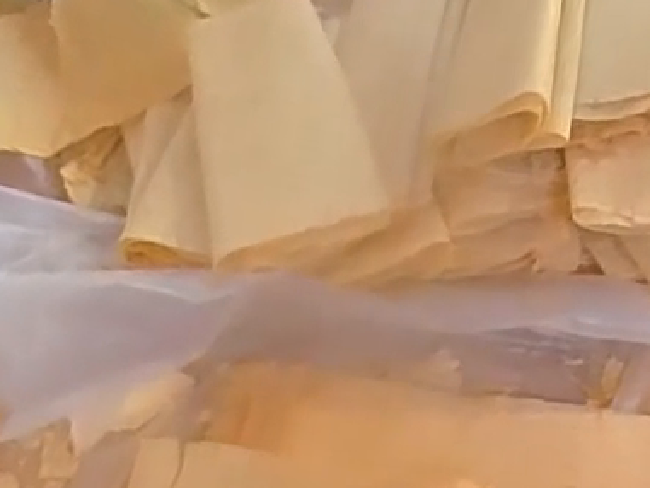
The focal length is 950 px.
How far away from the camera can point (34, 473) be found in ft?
2.122

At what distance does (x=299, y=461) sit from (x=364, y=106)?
26.3 centimetres

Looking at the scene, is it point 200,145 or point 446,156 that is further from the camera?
point 200,145

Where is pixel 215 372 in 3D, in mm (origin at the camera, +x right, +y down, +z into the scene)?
(-76, 91, 689)

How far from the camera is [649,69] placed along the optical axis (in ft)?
2.054

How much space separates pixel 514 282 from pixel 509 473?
5.22 inches

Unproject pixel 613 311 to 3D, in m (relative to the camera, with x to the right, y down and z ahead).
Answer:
(0.197, 0.046, 0.633)

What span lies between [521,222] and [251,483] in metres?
0.250

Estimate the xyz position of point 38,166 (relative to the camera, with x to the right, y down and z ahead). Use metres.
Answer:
(-0.223, -0.061, 0.785)

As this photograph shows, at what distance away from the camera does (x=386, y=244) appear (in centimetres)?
63.1

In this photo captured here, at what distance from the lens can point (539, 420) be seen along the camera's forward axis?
2.150 ft

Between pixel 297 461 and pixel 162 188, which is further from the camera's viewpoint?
pixel 162 188

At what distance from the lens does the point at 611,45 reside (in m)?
0.655

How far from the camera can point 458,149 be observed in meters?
0.646

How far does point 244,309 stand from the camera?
64.7 cm

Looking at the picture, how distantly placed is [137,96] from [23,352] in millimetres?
284

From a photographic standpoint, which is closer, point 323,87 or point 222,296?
point 222,296

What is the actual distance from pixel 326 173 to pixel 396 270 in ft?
0.287

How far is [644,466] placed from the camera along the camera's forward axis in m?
0.623

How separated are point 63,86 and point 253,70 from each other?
8.34 inches

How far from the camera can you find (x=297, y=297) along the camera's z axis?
64.9 cm
